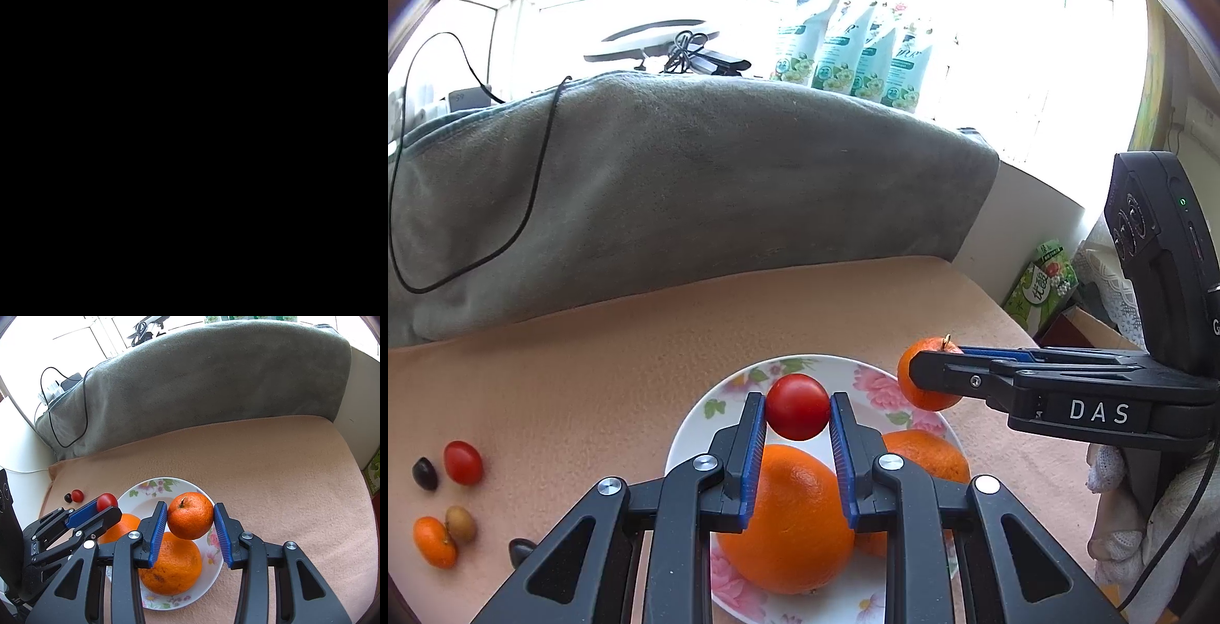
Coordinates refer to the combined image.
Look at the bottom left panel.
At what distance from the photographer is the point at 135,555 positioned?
0.066 metres

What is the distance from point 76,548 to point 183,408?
0.245 m

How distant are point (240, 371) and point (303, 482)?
184 mm

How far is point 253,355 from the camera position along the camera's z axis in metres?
0.154

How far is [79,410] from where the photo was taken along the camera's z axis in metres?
0.245

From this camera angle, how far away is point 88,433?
29.7cm

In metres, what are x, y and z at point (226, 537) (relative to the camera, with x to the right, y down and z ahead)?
(0.021, 0.039, 0.081)

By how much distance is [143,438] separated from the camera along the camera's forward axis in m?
0.307

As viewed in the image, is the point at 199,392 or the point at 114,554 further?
the point at 199,392

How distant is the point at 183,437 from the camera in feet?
0.931

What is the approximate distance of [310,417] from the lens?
0.714ft

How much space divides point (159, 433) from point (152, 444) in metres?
0.027

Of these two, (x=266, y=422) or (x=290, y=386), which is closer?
(x=290, y=386)

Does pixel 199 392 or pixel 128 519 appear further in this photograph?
pixel 199 392

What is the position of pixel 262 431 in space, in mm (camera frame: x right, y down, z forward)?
(126, -66, 238)

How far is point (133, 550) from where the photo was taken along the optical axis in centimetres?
6.8

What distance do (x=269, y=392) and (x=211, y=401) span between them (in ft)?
0.326
